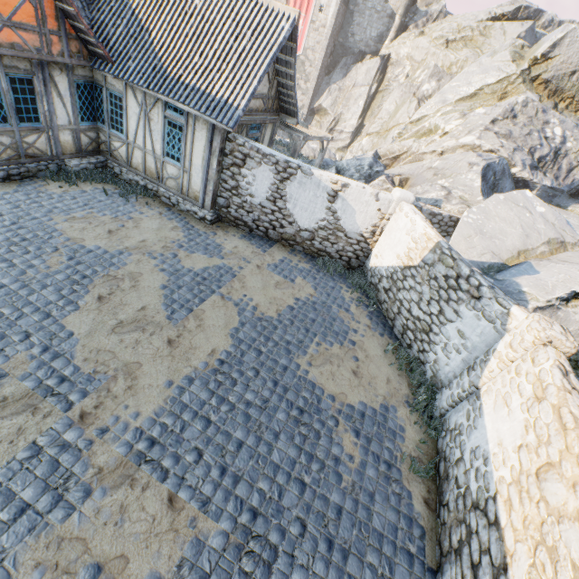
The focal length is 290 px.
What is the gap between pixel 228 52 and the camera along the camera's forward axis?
27.8 feet

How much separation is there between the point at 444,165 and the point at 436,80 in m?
17.7

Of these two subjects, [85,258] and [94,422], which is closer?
[94,422]

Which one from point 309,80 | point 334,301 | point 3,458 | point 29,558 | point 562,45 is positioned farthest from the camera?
point 309,80

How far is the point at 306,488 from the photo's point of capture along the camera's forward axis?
5.00m

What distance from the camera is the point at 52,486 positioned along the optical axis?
4.05 metres

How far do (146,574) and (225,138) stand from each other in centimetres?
1011

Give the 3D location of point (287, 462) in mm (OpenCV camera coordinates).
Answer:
(-41, 3128, 5227)

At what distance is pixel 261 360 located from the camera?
674 cm

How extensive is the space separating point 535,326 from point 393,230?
203 inches

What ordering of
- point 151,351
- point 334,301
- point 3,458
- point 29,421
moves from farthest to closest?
point 334,301
point 151,351
point 29,421
point 3,458

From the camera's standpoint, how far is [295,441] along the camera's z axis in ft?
18.3

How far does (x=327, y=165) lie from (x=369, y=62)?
23633 mm

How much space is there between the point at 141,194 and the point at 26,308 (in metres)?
6.02

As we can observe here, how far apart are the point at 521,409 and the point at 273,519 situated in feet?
14.4

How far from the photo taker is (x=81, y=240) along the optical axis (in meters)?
7.92

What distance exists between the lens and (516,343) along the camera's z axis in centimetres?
550

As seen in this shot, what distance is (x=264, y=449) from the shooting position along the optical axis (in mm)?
5285

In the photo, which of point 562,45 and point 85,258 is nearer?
point 85,258

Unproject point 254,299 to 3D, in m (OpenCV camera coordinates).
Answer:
(-0.99, 0.30, 8.23)

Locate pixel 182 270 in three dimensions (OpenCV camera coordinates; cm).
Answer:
(-305, -53, 823)

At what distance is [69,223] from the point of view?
8258mm

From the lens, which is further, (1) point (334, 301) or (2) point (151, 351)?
(1) point (334, 301)
